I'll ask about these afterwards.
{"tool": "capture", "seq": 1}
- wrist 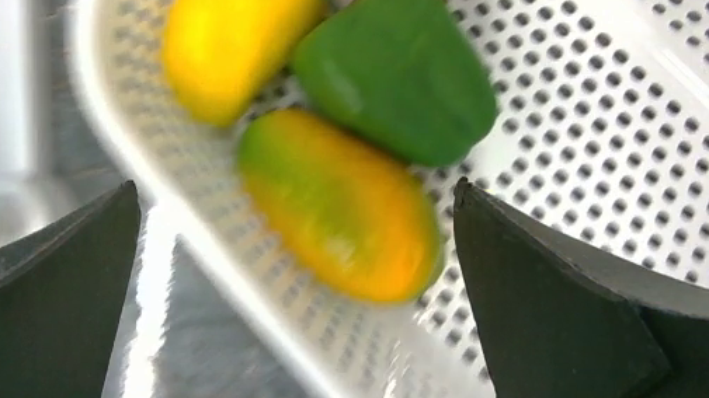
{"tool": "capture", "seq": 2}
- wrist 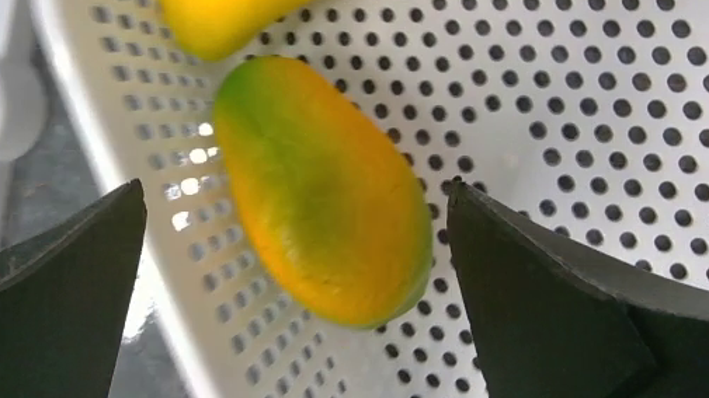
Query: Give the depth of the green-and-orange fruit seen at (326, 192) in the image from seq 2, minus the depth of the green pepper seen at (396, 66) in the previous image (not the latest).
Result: -4.7 centimetres
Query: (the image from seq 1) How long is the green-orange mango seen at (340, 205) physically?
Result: 10.8 centimetres
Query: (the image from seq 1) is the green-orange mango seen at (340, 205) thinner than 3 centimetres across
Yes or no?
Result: No
